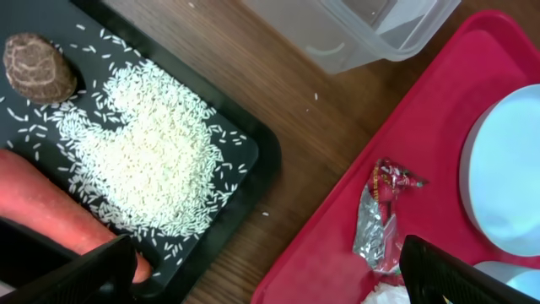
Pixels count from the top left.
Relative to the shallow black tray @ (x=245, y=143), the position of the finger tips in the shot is lower.
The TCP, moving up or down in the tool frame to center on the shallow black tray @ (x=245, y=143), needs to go 3 cm down.
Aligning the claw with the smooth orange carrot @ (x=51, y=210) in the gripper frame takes 15 cm left and 5 cm down.
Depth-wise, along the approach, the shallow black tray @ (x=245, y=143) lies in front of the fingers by 15 cm.
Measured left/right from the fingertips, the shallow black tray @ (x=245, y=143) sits 2 cm left.
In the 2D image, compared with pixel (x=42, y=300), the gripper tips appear higher.
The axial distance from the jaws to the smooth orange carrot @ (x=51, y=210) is 8 cm.
